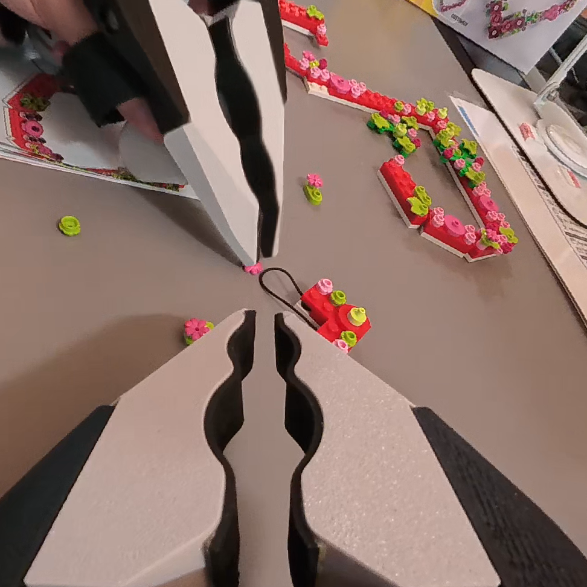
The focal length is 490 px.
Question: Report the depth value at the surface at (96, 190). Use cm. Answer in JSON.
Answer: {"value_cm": 21}

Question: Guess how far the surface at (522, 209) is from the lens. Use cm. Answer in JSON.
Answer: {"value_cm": 41}

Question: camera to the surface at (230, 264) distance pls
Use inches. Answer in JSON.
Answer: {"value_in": 9}

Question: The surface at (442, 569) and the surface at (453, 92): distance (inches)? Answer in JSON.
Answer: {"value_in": 20}

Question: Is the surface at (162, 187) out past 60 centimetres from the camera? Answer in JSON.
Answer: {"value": false}

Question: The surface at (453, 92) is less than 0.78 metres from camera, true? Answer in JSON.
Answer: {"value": true}

